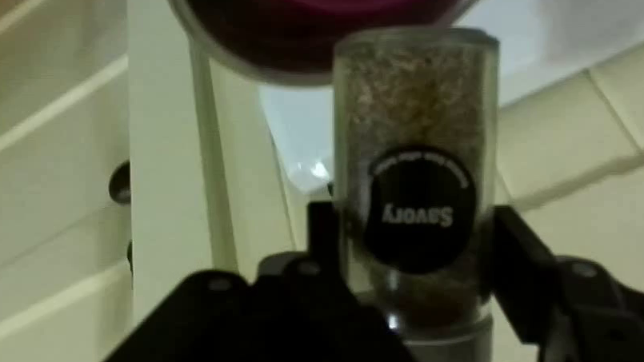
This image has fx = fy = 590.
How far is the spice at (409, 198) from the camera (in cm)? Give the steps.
Physical size ≈ 3.9 cm
Endpoints: (335, 197), (493, 200)
Apparent size = √((493 − 335)² + (200 − 197)²) = 158 px
Depth = focal length × physical size ÷ apparent size = 590 × 3.9 ÷ 158 = 14.6 cm
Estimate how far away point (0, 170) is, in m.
0.98
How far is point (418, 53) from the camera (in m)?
0.13
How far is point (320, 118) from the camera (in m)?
0.42
